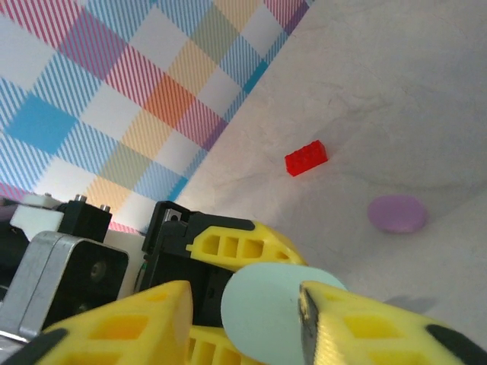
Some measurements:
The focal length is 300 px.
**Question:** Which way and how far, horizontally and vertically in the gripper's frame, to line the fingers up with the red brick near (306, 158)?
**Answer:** The sideways and vertical offset from the gripper's axis to the red brick near (306, 158) is 9.9 cm to the right and 9.7 cm down.

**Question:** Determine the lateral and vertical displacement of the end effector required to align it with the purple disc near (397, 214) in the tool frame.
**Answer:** Move the gripper 17.5 cm to the right and 10.6 cm down.

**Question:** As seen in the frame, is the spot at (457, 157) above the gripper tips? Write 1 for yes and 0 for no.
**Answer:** 1.

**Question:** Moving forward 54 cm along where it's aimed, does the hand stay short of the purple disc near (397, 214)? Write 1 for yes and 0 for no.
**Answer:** 0

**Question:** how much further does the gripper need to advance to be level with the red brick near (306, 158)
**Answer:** That'd be 36.4 cm.

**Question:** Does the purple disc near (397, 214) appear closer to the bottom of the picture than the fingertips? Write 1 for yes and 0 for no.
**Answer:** 0.

